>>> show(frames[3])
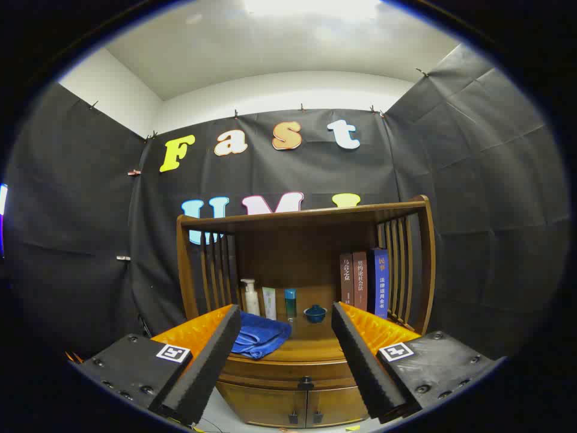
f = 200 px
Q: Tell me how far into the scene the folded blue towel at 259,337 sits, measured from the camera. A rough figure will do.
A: approximately 0.37 meters
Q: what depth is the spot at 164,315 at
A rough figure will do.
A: approximately 1.01 meters
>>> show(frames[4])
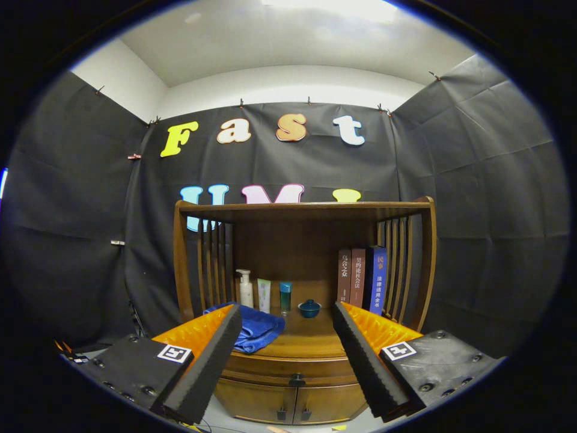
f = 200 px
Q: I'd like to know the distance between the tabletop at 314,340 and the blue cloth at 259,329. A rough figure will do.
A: approximately 0.15 meters
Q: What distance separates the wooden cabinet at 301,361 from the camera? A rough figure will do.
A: approximately 0.31 meters
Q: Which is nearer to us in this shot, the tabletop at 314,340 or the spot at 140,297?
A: the tabletop at 314,340
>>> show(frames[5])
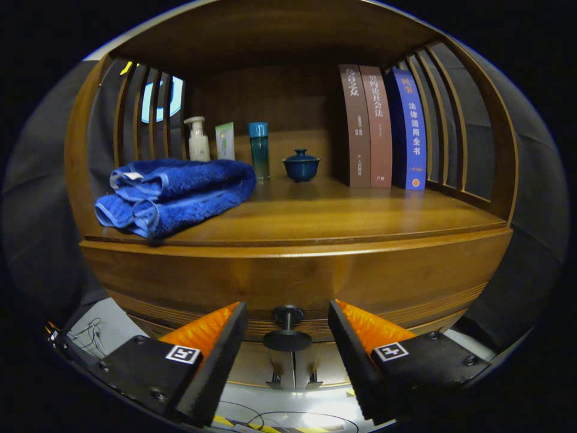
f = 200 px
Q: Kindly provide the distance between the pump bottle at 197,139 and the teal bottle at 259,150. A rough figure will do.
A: approximately 0.14 meters
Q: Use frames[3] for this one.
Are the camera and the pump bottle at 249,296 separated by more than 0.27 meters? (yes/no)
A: yes
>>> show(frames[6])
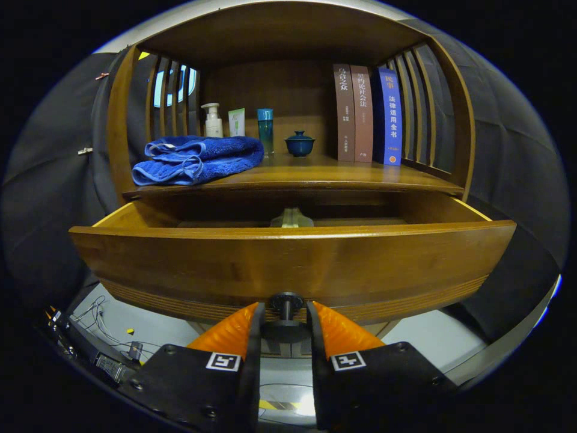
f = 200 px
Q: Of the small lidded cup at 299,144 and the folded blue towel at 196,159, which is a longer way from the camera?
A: the small lidded cup
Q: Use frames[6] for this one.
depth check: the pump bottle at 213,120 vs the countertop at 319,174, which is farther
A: the pump bottle
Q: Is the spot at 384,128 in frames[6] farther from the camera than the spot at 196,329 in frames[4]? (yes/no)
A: yes
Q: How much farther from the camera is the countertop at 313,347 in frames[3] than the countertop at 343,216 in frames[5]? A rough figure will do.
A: 0.21 meters
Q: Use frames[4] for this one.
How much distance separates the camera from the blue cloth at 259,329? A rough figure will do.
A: approximately 0.39 meters
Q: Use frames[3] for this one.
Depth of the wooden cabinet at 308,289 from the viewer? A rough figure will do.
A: approximately 0.68 meters
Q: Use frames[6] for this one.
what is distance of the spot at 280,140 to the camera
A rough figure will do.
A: approximately 0.52 meters
